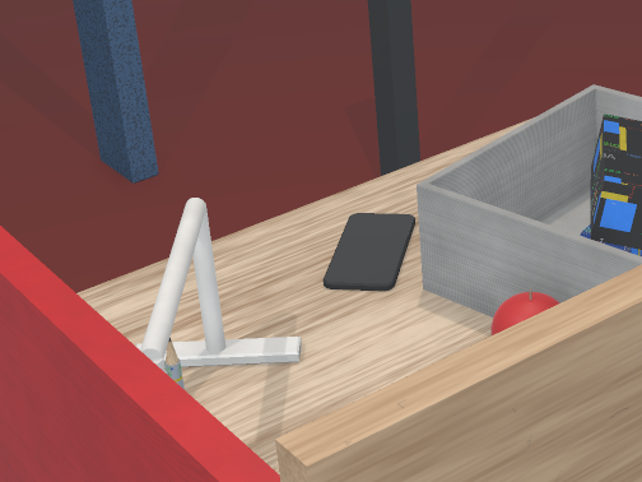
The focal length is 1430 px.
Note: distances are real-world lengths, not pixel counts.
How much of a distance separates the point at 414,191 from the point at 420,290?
221 millimetres

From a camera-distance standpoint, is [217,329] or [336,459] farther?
[217,329]

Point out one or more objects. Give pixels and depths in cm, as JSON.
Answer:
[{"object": "phone", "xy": [370, 251], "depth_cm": 152.1}]

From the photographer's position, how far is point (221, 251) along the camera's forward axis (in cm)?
156.7

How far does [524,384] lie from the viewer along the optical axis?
528 mm

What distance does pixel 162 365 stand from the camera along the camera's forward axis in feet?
3.567

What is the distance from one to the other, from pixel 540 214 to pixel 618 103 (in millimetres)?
149

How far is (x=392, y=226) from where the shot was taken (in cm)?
156.6

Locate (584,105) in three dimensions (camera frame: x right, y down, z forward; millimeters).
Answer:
(290, -149, 1563)

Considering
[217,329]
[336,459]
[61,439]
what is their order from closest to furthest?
1. [336,459]
2. [61,439]
3. [217,329]

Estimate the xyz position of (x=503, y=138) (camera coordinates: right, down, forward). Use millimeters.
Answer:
(190, -106, 1478)

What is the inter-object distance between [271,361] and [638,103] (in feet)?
1.645

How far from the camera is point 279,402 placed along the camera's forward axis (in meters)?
1.309

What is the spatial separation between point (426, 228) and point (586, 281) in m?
0.194

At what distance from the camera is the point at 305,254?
60.85 inches

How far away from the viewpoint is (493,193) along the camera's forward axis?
1487 mm

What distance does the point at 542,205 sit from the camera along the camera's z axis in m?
1.560
